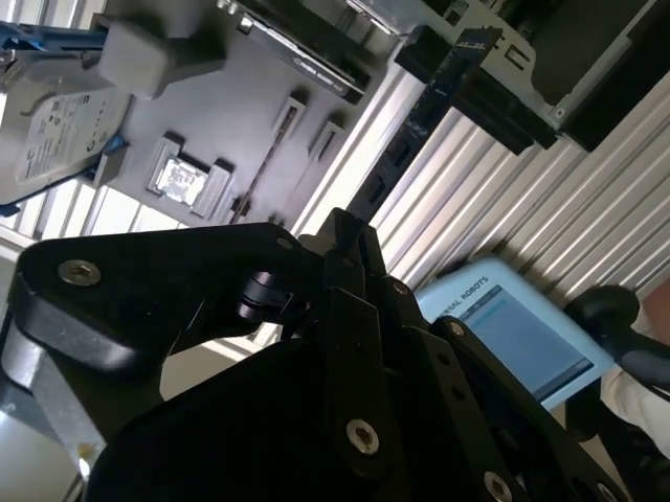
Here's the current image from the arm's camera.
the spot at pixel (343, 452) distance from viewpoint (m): 0.058
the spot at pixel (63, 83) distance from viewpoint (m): 0.243
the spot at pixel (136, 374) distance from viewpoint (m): 0.069
